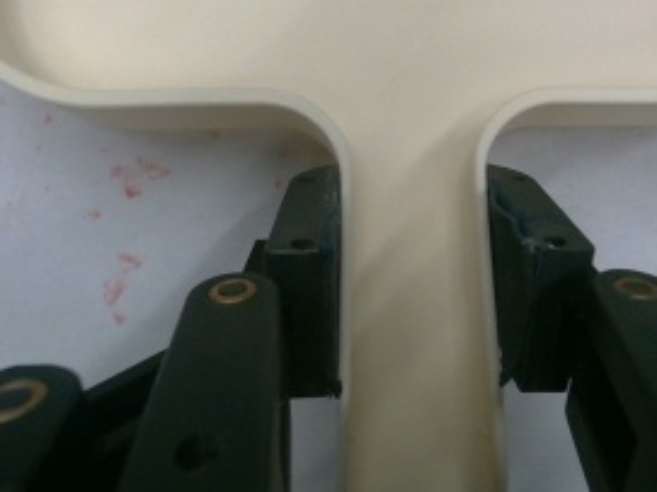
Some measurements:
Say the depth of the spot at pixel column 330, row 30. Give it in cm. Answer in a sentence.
Measured from the camera, the spot at pixel column 330, row 30 is 10.8 centimeters away.
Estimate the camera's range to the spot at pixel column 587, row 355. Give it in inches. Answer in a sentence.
From the lens, the spot at pixel column 587, row 355 is about 2.7 inches away.
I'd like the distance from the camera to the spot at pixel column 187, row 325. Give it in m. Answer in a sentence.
The range from the camera to the spot at pixel column 187, row 325 is 0.067 meters.
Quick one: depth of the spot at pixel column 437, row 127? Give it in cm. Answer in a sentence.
The spot at pixel column 437, row 127 is at a depth of 10.3 centimeters.
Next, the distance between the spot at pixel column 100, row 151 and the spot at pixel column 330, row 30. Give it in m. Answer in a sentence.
The 3D distance between the spot at pixel column 100, row 151 and the spot at pixel column 330, row 30 comes to 0.057 meters.
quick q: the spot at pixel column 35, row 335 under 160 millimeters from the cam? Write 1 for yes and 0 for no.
1
